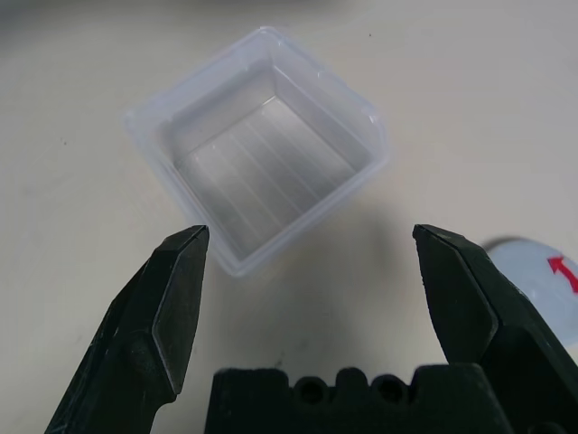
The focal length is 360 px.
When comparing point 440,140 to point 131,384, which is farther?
point 440,140

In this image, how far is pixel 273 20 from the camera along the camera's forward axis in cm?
23.3

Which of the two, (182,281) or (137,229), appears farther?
(137,229)

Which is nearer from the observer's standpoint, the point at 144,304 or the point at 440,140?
the point at 144,304

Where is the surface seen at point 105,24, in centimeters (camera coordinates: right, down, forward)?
(-13.1, -14.0, 25.8)

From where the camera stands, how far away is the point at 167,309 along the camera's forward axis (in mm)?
79

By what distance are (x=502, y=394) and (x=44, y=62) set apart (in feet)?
1.03

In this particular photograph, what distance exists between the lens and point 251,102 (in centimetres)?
20.4

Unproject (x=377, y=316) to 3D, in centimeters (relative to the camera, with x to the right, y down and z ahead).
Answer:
(4.0, 4.3, 15.3)

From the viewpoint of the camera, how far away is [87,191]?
0.19 metres

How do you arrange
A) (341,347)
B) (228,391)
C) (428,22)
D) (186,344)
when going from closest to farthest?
(228,391) → (186,344) → (341,347) → (428,22)

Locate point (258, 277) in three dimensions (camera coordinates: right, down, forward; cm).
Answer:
(-1.2, 2.9, 16.9)

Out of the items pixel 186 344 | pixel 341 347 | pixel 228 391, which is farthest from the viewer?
pixel 341 347

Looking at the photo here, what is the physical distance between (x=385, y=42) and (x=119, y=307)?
21.0cm

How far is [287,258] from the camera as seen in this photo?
0.561 feet

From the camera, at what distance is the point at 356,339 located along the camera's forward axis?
0.15m

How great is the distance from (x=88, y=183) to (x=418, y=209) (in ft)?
0.58

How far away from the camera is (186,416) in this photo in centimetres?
14.6

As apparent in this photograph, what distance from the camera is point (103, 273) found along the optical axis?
17.0cm

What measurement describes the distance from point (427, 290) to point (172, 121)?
14.6cm

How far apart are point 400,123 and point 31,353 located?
0.21 meters

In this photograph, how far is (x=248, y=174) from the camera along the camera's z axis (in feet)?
0.62

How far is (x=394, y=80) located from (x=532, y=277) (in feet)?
0.41
